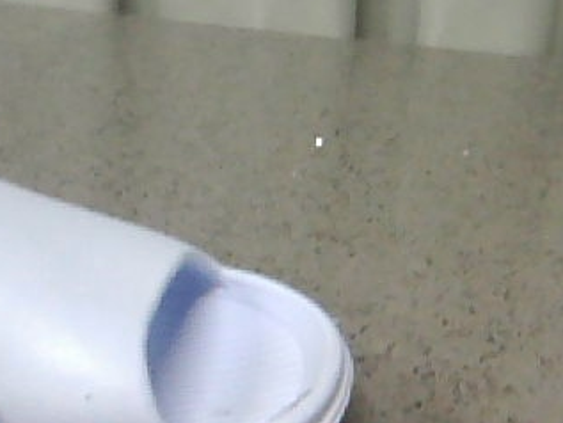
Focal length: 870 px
1. Length of the straight line joining point 229,399 and point 254,278?
Options: 0.022 meters | 0.047 meters
0.047 meters
2. For point 322,212 and point 364,290, which is farther from the camera?
Options: point 322,212 | point 364,290
point 322,212
3. How distant is point 347,39 from point 322,212?
Options: 0.499 meters | 0.168 meters | 0.290 meters
0.290 meters
